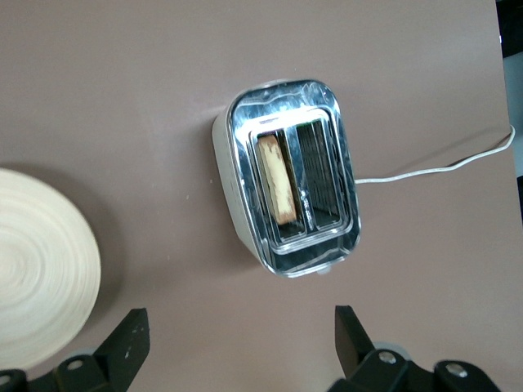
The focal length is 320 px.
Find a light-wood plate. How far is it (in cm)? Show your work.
Position in the image: (50, 256)
Edge pixels: (50, 186), (50, 355)
Size in the image = 355 - 186 = 169 px
Actual size ≈ 26.2 cm
Distance from the camera = focal length · actual size / size in the image = 320 · 26.2 / 169 = 49.6 cm
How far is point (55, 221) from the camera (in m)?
0.465
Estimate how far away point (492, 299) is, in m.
0.763
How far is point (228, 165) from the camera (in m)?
0.418
